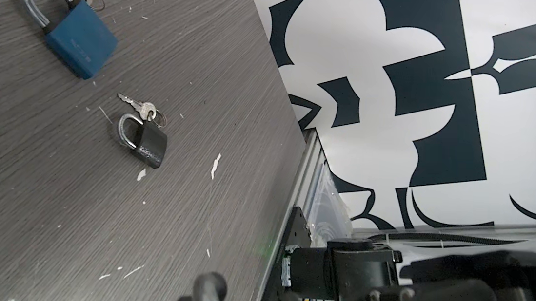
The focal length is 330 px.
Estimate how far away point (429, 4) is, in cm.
52.6
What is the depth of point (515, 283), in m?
0.114
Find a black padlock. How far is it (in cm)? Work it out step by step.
Position in the image: (150, 140)
Opposite edges: (121, 116), (163, 157)
Size in pixels = sqrt((163 - 121)**2 + (157 - 116)**2) = 59 px
True size ~ 4.9 cm
Depth = focal length * true size / size in pixels = 330 * 4.9 / 59 = 27.4 cm
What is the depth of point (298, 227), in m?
0.522
